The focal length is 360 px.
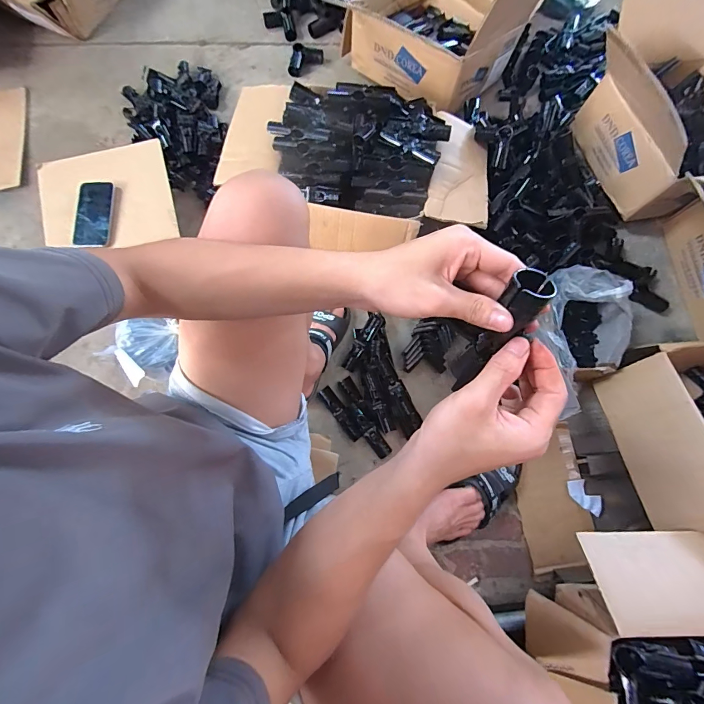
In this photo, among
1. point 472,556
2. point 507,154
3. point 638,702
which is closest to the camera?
point 638,702

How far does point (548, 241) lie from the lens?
0.780 meters

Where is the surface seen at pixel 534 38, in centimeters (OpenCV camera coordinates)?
(49.0, -84.4, 97.3)

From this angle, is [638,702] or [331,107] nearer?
[638,702]

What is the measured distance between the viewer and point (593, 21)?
1029 millimetres

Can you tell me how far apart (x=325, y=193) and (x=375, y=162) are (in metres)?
0.117

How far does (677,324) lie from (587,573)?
1.945 ft

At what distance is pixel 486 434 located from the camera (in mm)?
260

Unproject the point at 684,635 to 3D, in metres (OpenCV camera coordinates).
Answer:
(0.460, 0.392, 0.500)

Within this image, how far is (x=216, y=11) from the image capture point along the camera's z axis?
1016 mm

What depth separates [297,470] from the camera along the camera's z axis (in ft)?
1.640

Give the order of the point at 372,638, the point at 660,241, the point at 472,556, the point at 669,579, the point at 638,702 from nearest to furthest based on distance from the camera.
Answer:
the point at 372,638
the point at 638,702
the point at 669,579
the point at 472,556
the point at 660,241

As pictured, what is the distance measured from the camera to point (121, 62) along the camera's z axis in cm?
98.6

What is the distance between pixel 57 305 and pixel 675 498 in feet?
2.988

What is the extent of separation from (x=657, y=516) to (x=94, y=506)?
82.9 cm

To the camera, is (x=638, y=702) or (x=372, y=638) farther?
(x=638, y=702)

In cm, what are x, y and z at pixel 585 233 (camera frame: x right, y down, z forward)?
(50.8, -25.8, 78.7)

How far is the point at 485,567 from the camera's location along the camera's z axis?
722 mm

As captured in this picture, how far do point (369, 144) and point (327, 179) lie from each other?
10.8cm

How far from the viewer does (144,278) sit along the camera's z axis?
0.323m

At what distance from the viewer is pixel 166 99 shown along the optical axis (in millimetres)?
904

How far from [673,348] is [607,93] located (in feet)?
1.975
